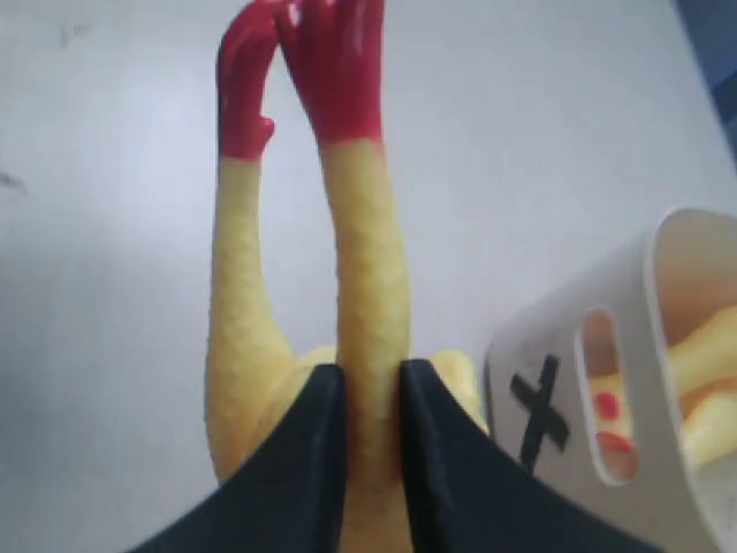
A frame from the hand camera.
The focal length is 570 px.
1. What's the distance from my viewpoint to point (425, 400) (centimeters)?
10
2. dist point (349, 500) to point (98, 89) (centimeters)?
28
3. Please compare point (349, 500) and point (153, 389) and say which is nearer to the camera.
point (349, 500)
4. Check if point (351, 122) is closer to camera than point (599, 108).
yep
